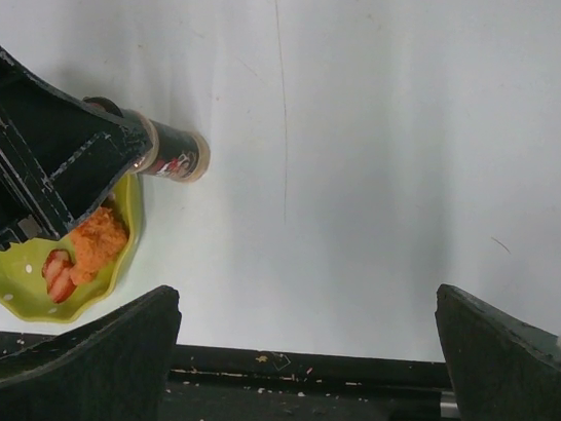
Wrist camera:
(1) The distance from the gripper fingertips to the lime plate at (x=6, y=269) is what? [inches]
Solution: roughly 14.7in
